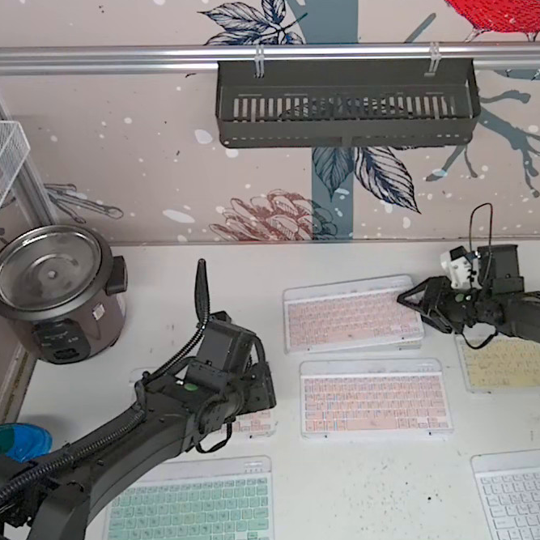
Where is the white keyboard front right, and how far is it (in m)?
(533, 499), 0.883 m
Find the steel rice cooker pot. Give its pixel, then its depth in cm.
(65, 299), 91.7 cm
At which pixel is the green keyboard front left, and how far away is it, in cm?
(195, 509), 87.9 cm
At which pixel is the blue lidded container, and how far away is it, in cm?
(21, 440), 84.8 cm
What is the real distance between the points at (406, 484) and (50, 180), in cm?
87.1
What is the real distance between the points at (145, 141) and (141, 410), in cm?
65.5
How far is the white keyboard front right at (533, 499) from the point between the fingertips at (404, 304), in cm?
38.3
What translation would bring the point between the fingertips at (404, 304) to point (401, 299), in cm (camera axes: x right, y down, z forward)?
-1.0, -0.9, -2.8
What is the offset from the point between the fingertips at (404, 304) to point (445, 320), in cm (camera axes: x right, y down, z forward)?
5.6, 2.4, -8.3
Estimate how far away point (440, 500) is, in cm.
88.6
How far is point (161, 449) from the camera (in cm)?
58.9
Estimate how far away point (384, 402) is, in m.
0.993
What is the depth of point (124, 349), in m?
1.069
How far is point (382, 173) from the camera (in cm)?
116.9
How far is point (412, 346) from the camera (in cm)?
106.3
